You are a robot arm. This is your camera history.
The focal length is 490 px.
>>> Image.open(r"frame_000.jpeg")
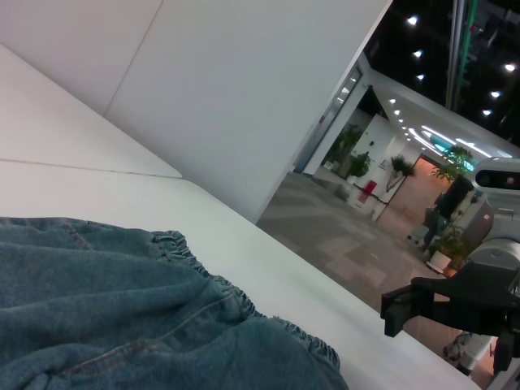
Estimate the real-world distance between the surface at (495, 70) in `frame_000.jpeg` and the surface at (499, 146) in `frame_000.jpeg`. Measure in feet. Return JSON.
{"result_ft": 3.4}
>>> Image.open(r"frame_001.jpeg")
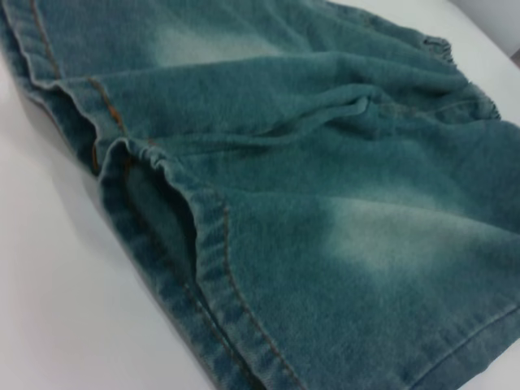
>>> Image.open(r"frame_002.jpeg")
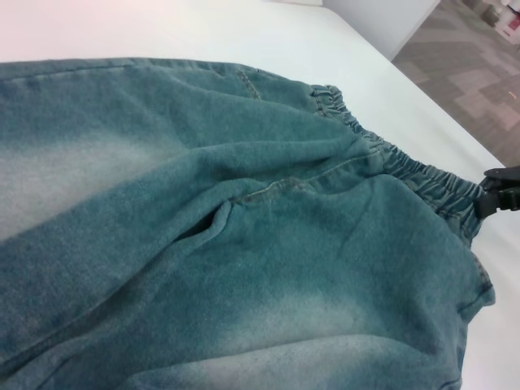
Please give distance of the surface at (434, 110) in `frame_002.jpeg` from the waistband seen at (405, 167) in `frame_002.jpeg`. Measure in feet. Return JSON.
{"result_ft": 1.1}
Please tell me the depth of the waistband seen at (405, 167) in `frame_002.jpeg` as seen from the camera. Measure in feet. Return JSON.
{"result_ft": 1.7}
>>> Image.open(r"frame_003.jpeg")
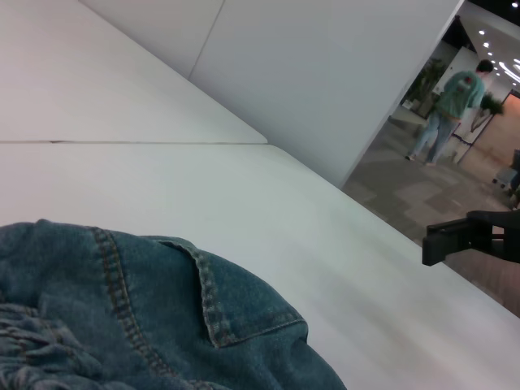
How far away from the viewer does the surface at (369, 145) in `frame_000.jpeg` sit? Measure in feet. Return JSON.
{"result_ft": 19.3}
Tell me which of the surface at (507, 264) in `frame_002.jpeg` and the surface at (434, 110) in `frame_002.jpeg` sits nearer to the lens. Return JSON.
{"result": "surface at (507, 264) in `frame_002.jpeg`"}
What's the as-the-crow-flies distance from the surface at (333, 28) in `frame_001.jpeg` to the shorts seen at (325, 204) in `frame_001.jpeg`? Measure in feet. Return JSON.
{"result_ft": 0.8}
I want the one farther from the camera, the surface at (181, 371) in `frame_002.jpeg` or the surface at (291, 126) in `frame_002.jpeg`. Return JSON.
{"result": "surface at (291, 126) in `frame_002.jpeg`"}
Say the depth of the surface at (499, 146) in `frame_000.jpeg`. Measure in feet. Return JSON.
{"result_ft": 18.2}
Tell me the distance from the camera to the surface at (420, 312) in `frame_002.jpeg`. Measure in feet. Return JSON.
{"result_ft": 1.2}
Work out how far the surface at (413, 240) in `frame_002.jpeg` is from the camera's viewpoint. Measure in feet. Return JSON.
{"result_ft": 1.3}
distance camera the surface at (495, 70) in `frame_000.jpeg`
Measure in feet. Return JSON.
{"result_ft": 15.9}
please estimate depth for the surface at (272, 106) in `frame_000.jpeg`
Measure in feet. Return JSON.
{"result_ft": 3.0}
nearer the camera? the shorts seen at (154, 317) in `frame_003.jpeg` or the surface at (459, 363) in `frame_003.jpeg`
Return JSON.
{"result": "shorts seen at (154, 317) in `frame_003.jpeg`"}
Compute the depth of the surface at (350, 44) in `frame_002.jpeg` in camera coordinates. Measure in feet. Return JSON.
{"result_ft": 2.6}
